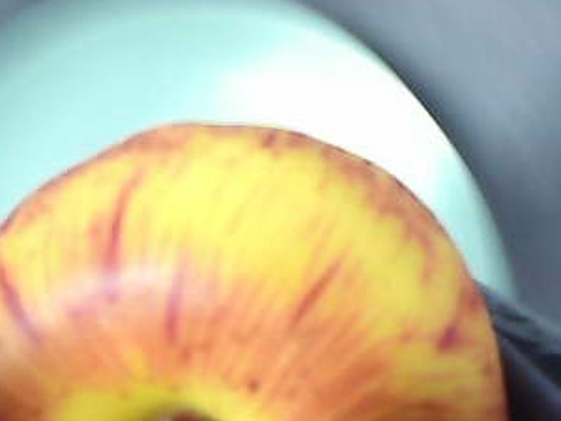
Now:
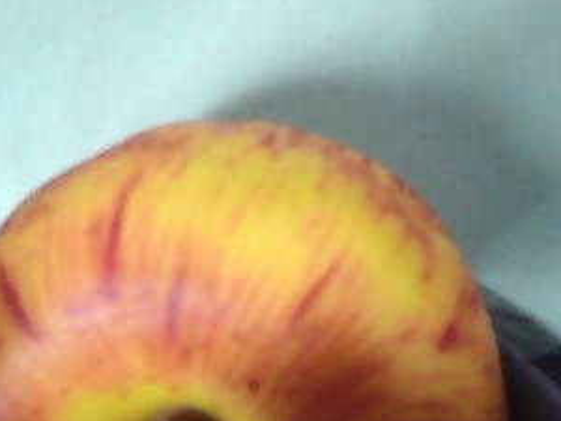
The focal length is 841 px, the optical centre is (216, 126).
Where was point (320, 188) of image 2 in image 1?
moved
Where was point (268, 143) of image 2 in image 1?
moved
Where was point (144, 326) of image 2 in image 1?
moved
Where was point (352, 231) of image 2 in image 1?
moved
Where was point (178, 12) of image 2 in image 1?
hidden
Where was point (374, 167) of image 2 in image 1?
moved
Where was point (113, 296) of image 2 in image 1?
moved
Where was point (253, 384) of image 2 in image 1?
moved
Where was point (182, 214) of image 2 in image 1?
moved
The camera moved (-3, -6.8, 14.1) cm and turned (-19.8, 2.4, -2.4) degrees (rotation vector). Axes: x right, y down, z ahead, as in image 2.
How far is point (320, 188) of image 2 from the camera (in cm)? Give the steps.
Match in image 1: it moved, so can't triangulate
Depth by eye ≈ 8.4 cm
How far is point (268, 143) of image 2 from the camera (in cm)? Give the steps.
Match in image 1: it moved, so can't triangulate
Depth by eye ≈ 8.8 cm
